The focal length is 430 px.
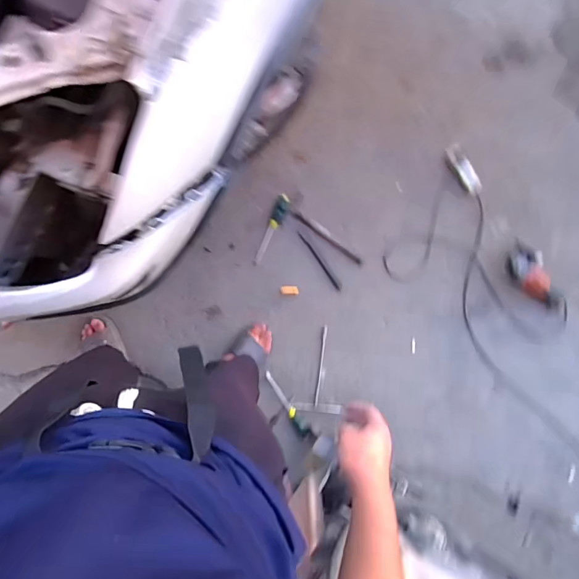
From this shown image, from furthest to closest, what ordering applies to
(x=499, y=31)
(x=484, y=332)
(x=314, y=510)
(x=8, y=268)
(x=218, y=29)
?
(x=499, y=31), (x=484, y=332), (x=314, y=510), (x=8, y=268), (x=218, y=29)

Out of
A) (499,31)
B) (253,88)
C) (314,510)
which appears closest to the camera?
(253,88)

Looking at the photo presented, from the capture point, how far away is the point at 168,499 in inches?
13.22

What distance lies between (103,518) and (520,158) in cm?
165.3

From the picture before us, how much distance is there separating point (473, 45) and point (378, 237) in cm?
112.2

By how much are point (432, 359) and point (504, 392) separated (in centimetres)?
27.8

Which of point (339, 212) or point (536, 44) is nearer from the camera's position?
point (339, 212)

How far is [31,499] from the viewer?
1.064 ft

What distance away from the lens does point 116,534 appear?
0.281 m

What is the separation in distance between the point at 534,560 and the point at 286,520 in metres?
1.466

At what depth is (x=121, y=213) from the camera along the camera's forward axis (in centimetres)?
67.2

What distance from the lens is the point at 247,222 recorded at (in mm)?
1391

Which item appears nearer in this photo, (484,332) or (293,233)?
(293,233)

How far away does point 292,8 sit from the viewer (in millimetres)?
706

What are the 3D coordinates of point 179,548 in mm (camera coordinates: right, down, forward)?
(-74, 173, 286)

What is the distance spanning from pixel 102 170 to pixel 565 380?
68.56 inches

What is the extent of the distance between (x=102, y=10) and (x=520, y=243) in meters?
1.472

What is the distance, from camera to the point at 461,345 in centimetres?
150.7

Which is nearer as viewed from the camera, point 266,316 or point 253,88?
point 253,88

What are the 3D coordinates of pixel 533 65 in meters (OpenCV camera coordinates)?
(0.950, -0.870, 1.670)

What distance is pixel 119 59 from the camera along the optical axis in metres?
0.543

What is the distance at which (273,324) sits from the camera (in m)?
1.402

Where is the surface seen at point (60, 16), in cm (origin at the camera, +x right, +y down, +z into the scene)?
(-29.8, -35.5, 55.9)
